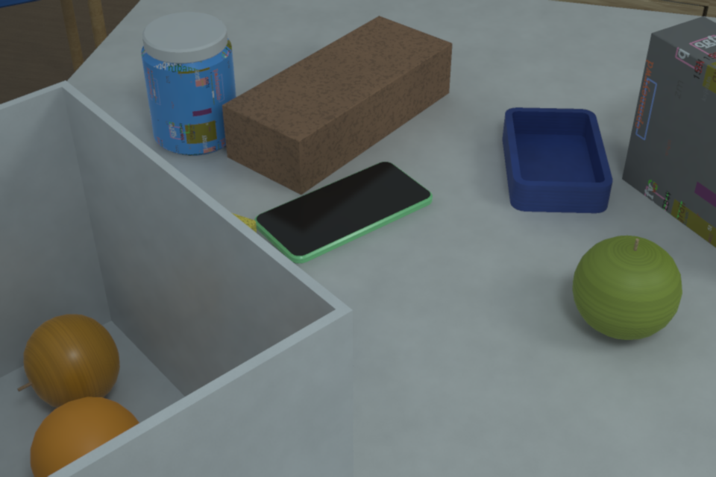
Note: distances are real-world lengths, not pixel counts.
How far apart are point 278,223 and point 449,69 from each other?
29.0 cm

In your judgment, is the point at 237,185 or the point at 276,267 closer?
the point at 276,267

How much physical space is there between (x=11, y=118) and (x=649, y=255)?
47.0 centimetres

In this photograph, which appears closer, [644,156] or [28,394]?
[28,394]

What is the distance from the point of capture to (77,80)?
3.672 feet

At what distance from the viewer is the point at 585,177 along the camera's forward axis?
3.193ft

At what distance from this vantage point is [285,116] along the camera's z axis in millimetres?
948

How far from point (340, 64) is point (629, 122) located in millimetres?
306

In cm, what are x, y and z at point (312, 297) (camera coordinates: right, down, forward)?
(-2.3, 3.0, 52.7)

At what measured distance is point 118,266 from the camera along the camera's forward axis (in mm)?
749

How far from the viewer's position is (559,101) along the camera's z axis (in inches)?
42.73

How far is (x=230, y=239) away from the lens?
0.575 metres

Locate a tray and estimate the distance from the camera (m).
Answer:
(556, 159), 0.995 m

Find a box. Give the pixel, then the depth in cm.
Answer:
(336, 103), 96.6 cm

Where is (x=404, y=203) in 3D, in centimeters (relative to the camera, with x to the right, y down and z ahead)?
(4.3, -3.3, 93.2)

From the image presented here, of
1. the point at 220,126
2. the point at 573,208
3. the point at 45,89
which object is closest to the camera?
the point at 45,89

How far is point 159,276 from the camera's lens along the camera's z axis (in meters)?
0.691

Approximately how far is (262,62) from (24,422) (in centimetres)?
54.9

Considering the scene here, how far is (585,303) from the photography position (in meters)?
0.780
